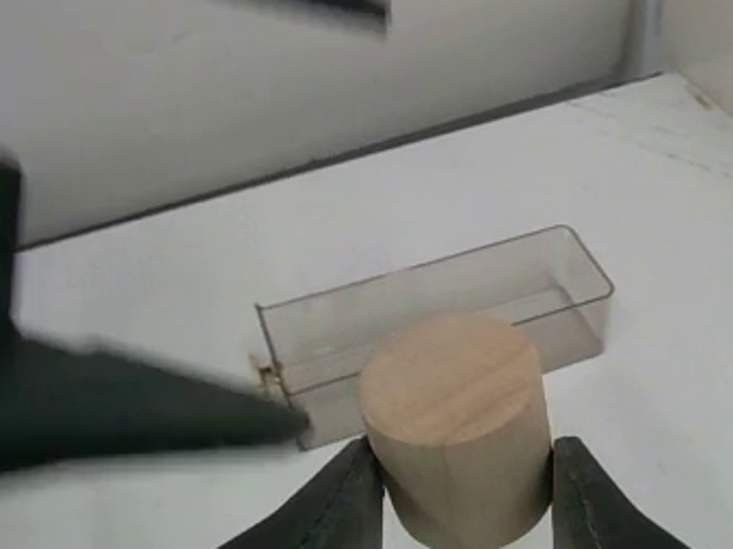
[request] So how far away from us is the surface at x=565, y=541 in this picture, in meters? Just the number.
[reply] 0.110
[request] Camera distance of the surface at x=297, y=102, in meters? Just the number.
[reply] 0.836
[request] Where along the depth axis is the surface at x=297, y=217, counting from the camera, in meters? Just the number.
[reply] 0.733
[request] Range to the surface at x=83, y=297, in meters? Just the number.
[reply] 0.693
